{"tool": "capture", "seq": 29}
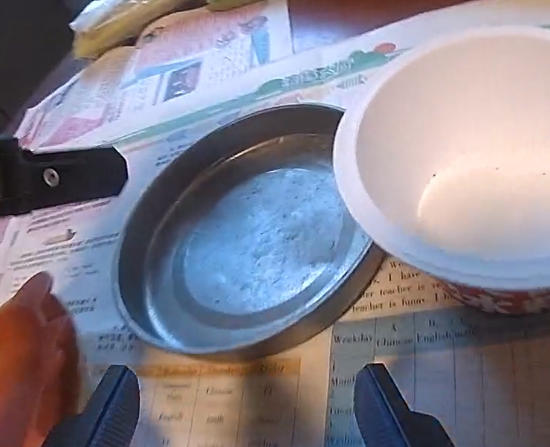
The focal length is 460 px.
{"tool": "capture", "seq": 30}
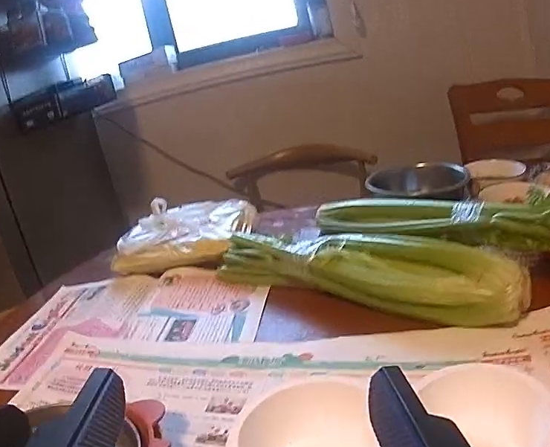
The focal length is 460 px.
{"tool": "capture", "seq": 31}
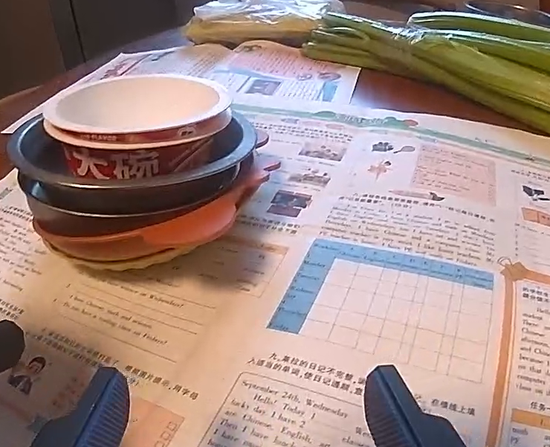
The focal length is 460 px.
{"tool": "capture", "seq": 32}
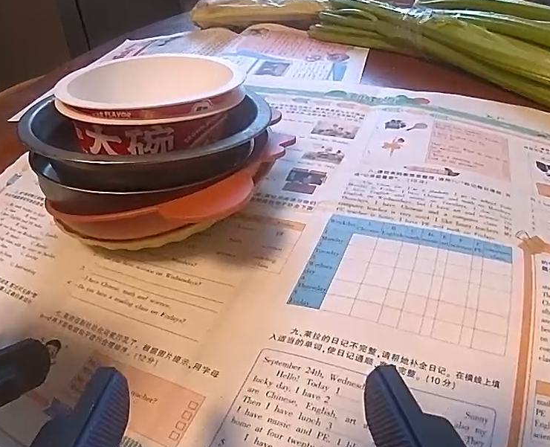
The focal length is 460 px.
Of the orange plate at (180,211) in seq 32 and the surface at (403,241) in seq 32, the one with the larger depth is the surface at (403,241) in seq 32.
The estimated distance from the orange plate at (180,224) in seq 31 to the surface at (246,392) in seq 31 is 0.082 m.
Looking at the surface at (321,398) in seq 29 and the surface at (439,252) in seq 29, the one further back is the surface at (321,398) in seq 29.
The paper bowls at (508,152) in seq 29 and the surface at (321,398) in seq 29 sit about 0.121 m from each other.
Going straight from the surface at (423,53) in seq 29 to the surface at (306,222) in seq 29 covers 0.090 m.
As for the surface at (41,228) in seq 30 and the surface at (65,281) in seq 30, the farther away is the surface at (41,228) in seq 30.
